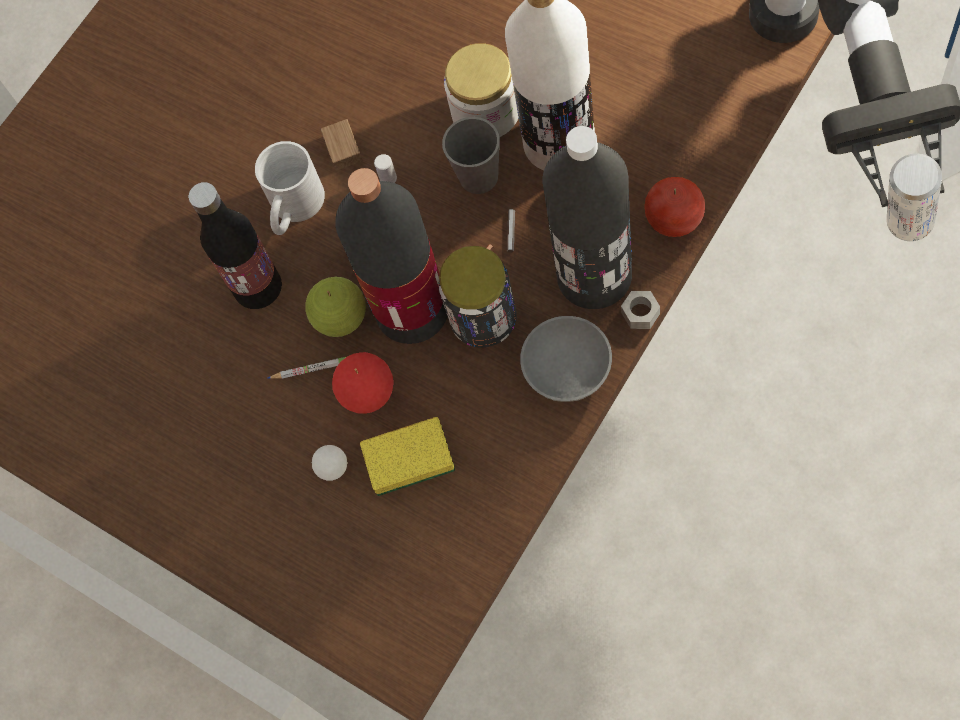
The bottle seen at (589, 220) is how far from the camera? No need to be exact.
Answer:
The depth is 5 ft.
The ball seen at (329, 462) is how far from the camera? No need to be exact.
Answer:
The depth is 5 ft.
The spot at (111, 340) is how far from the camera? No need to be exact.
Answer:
The depth is 6 ft.
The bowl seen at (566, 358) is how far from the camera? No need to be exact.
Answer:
The depth is 6 ft.
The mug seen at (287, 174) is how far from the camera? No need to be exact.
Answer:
The depth is 6 ft.
